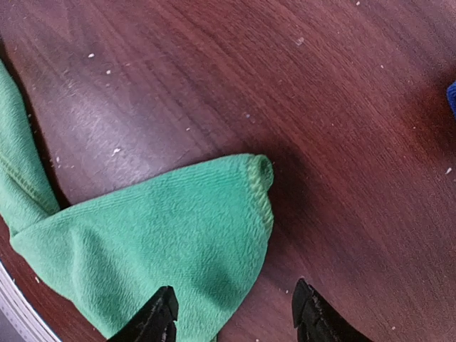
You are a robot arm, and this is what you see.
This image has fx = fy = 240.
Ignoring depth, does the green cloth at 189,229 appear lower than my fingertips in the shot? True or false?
False.
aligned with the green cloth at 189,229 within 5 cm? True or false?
True
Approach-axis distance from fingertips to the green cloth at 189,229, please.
About 2.9 cm.
